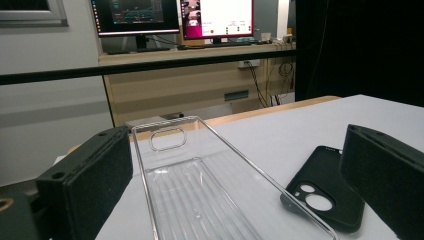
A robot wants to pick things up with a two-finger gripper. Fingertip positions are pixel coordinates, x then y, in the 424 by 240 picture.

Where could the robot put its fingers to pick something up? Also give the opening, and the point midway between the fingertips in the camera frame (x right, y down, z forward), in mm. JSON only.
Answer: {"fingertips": [[137, 223], [167, 213]], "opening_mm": 27, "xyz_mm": [-53, 88, 192]}

